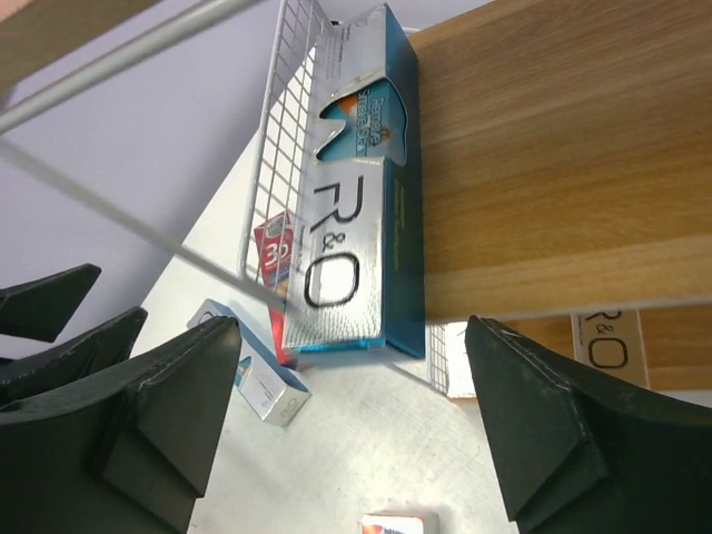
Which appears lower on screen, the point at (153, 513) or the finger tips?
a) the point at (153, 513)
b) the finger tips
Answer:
a
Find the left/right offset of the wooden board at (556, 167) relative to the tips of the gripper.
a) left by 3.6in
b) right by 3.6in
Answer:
b
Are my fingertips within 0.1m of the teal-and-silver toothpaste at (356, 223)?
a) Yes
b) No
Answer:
a
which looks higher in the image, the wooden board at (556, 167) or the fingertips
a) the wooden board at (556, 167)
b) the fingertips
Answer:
a
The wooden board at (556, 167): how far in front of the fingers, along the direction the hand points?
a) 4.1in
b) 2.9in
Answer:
b
